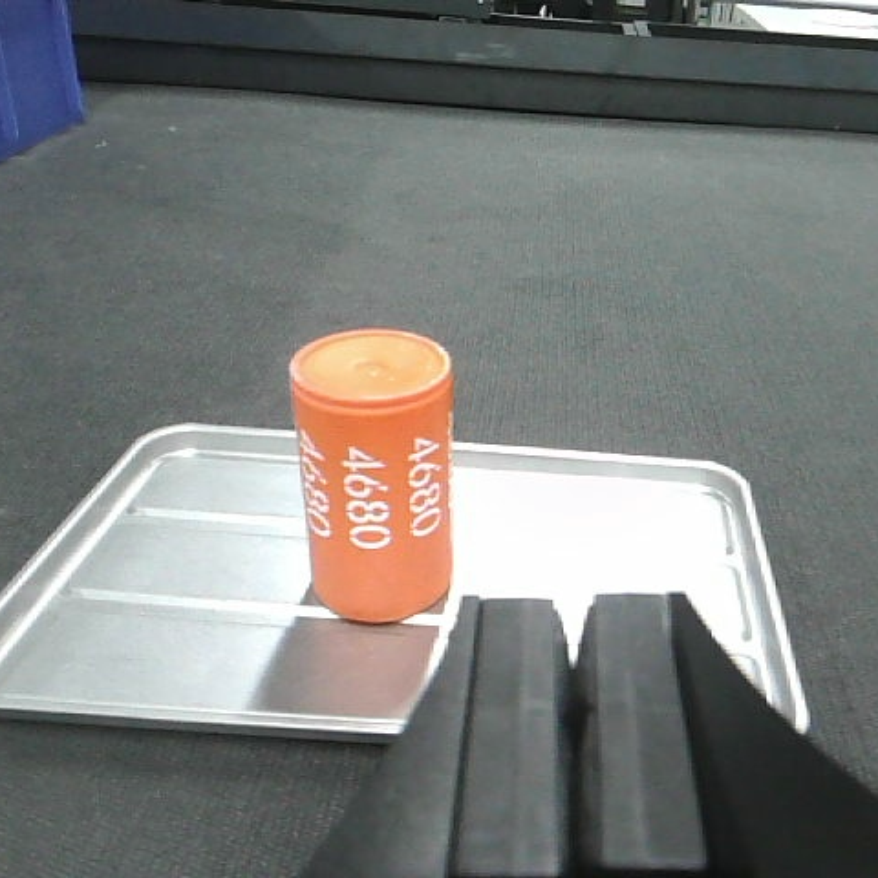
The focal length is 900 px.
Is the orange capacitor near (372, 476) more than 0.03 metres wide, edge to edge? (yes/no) yes
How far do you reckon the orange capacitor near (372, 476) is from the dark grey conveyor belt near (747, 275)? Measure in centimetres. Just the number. 37.2
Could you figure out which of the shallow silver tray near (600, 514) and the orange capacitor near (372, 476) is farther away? shallow silver tray
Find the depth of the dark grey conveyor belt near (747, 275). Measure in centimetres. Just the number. 57.1
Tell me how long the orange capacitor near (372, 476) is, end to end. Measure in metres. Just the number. 0.089
